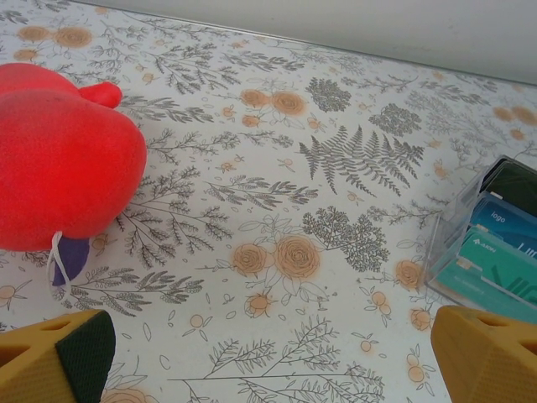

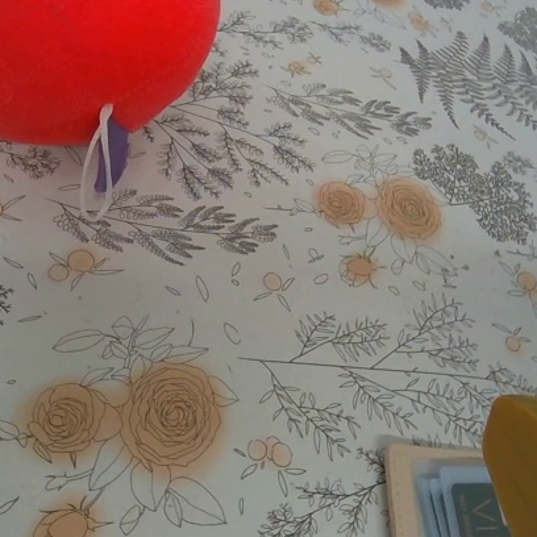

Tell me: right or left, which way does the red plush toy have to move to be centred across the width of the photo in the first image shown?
right
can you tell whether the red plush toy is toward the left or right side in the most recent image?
left
